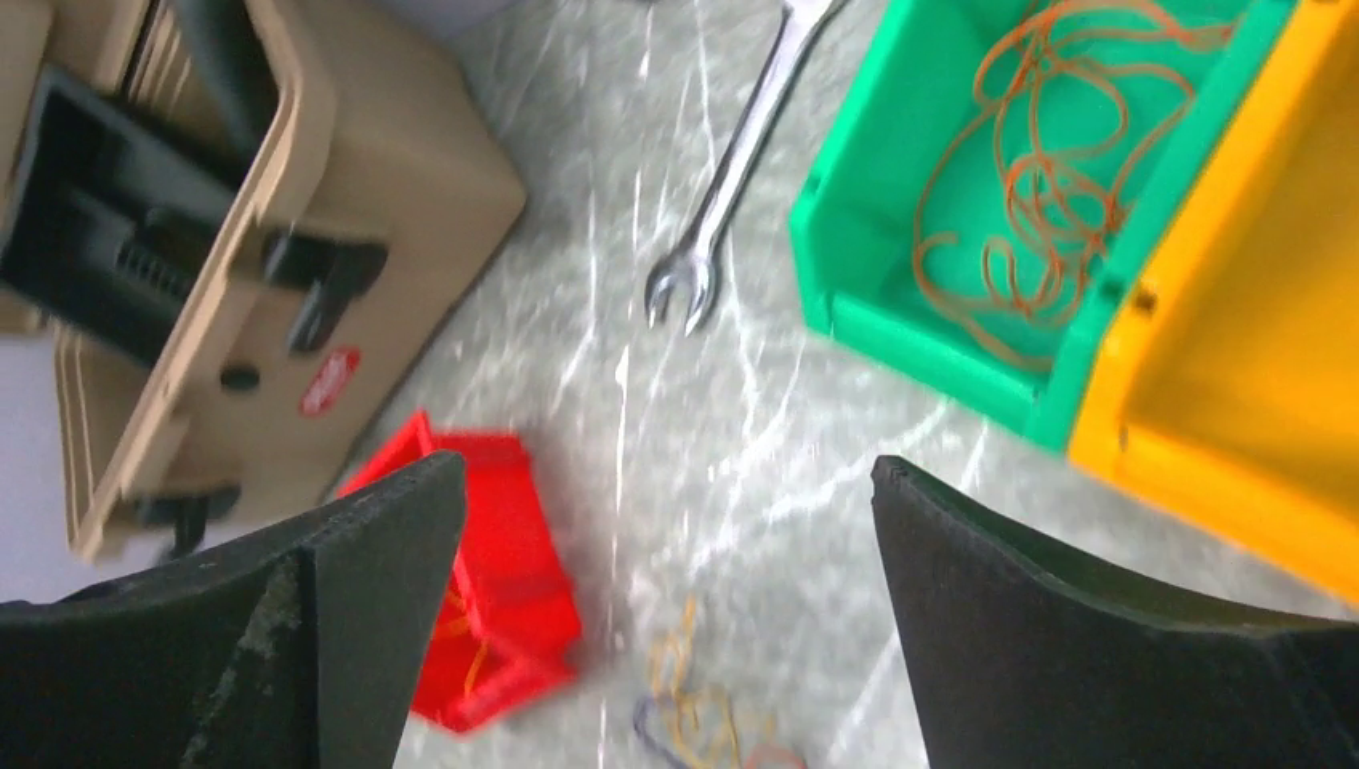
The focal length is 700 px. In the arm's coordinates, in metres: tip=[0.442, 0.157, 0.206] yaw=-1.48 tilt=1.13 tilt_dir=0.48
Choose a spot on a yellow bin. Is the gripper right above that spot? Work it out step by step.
Yellow bin: pixel (1220, 412)
Spot straight below the gripper: (965, 469)
Error right in the picture ≈ 0.091 m
Error up in the picture ≈ 0.020 m
Picture right, in the arm's axes = (cos(yaw), sin(yaw)) = (cos(-1.48), sin(-1.48)) = (0.091, -0.996)
Picture up, in the arm's axes = (-sin(yaw), cos(yaw)) = (0.996, 0.091)
Move = error right * picture right + error up * picture up = 0.091 * (0.091, -0.996) + 0.020 * (0.996, 0.091) = (0.028, -0.089) m
New position = tip + move = (0.442, 0.157) + (0.028, -0.089) = (0.470, 0.068) m
Length of the move = sqrt(0.028^2 + (-0.089)^2) = 0.093 m
Lined up (within 0.02 m)? 0.093 >= 0.02, so no
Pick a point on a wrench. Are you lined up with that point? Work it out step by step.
Wrench: pixel (686, 265)
Spot straight below the gripper: (965, 469)
Error right in the picture ≈ -0.149 m
Error up in the picture ≈ 0.116 m
Picture right, in the arm's axes = (cos(yaw), sin(yaw)) = (cos(-1.48), sin(-1.48)) = (0.091, -0.996)
Picture up, in the arm's axes = (-sin(yaw), cos(yaw)) = (0.996, 0.091)
Move = error right * picture right + error up * picture up = -0.149 * (0.091, -0.996) + 0.116 * (0.996, 0.091) = (0.102, 0.159) m
New position = tip + move = (0.442, 0.157) + (0.102, 0.159) = (0.544, 0.316) m
Length of the move = sqrt(0.102^2 + 0.159^2) = 0.189 m
Lined up (within 0.02 m)? 0.189 >= 0.02, so no
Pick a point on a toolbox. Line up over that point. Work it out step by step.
Toolbox: pixel (262, 212)
Spot straight below the gripper: (965, 469)
Error right in the picture ≈ -0.297 m
Error up in the picture ≈ 0.132 m
Picture right, in the arm's axes = (cos(yaw), sin(yaw)) = (cos(-1.48), sin(-1.48)) = (0.091, -0.996)
Picture up, in the arm's axes = (-sin(yaw), cos(yaw)) = (0.996, 0.091)
Move = error right * picture right + error up * picture up = -0.297 * (0.091, -0.996) + 0.132 * (0.996, 0.091) = (0.104, 0.308) m
New position = tip + move = (0.442, 0.157) + (0.104, 0.308) = (0.546, 0.465) m
Length of the move = sqrt(0.104^2 + 0.308^2) = 0.325 m
Lined up before the move (within 0.02 m)? 0.325 >= 0.02, so no
